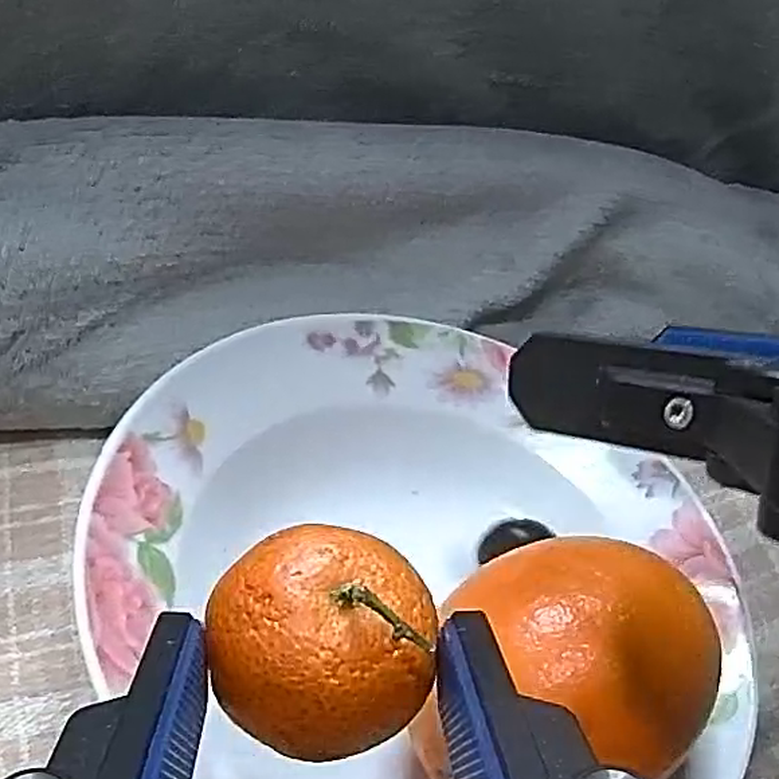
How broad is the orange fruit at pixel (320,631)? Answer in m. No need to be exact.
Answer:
Around 0.03 m
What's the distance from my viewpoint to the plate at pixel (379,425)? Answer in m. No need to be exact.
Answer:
Around 0.25 m
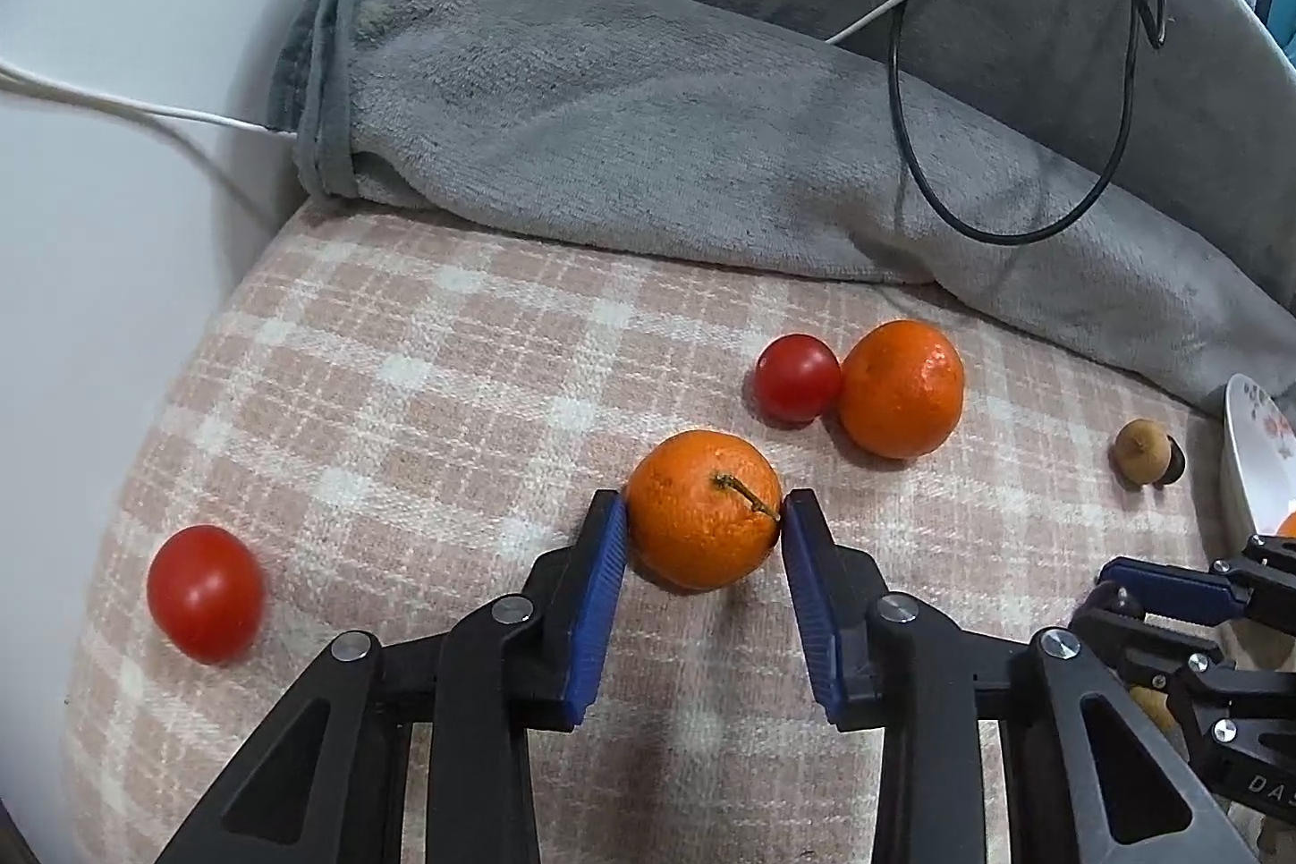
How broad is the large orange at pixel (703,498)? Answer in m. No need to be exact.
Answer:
Around 0.03 m
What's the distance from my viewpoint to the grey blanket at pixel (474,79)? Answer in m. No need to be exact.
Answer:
Around 0.15 m
